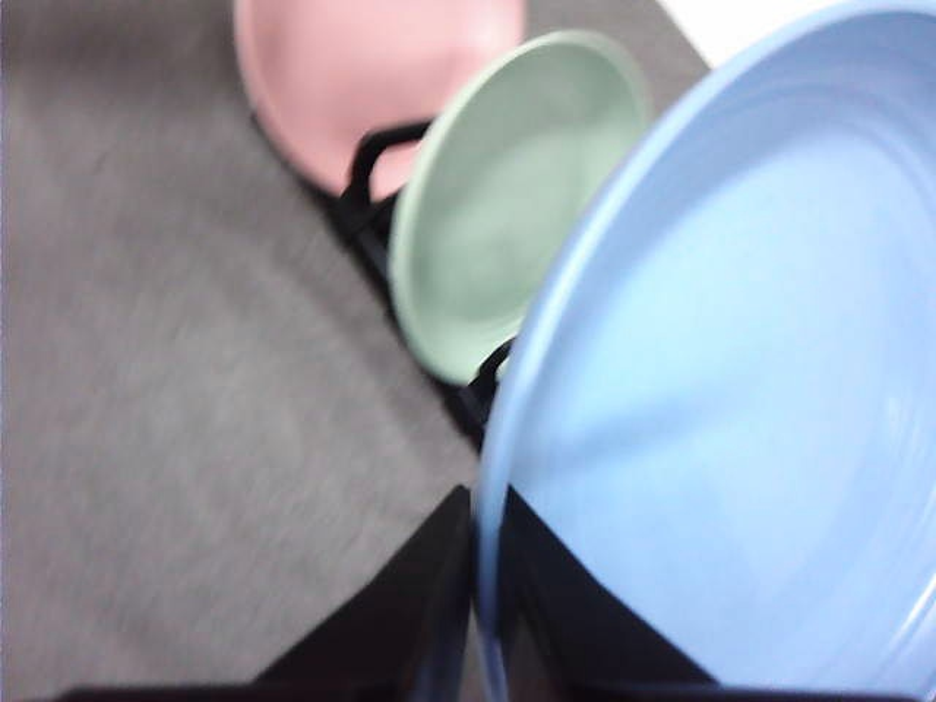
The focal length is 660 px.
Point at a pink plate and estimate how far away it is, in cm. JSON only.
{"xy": [332, 72], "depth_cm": 40.2}
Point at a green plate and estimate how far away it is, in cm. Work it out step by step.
Position in the image: (524, 145)
Opposite edges: (405, 336), (597, 34)
Size in pixels = sqrt((597 - 405)^2 + (336 - 34)^2) = 358 px
Physical size: about 17.9 cm
Distance = focal length * physical size / size in pixels = 660 * 17.9 / 358 = 33.0 cm
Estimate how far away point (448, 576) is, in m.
0.09
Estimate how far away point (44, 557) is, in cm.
27.9
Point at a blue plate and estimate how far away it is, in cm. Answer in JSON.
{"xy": [712, 417], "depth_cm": 14.9}
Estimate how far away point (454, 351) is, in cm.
36.5
